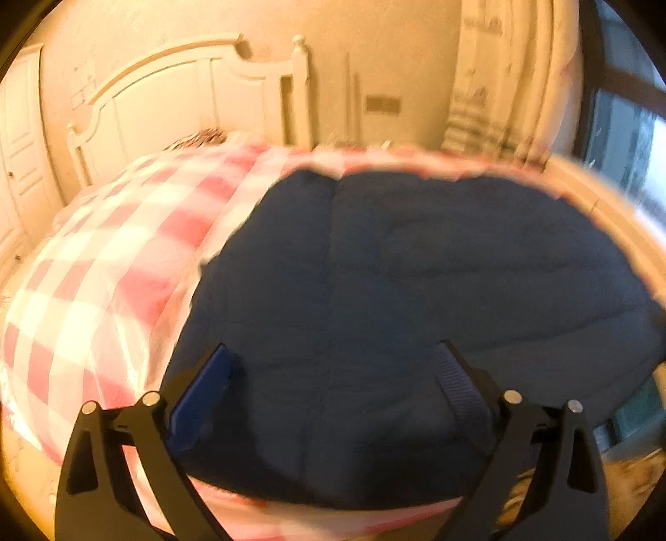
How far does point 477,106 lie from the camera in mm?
746

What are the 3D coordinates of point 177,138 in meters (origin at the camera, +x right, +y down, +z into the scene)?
(-0.790, -0.695, 1.006)

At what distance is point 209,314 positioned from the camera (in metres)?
0.14

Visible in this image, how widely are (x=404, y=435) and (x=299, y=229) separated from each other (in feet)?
0.47

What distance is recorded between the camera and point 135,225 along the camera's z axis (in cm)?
23.5

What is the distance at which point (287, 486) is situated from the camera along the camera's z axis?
0.08 metres

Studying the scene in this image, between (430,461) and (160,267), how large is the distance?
0.26m

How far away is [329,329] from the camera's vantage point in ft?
0.40

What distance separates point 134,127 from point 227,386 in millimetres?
1541

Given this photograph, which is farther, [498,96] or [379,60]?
[379,60]

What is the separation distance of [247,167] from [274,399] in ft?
1.41

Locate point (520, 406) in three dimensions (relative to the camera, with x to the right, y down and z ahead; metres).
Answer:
(0.061, 0.043, 0.058)

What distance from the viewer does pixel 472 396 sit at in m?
0.07

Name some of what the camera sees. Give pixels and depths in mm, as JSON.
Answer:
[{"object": "headboard", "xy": [163, 97], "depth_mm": 841}]

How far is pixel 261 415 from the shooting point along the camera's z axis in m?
0.10

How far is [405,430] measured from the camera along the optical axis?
9.3cm

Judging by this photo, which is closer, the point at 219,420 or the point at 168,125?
the point at 219,420

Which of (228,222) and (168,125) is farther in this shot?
(168,125)
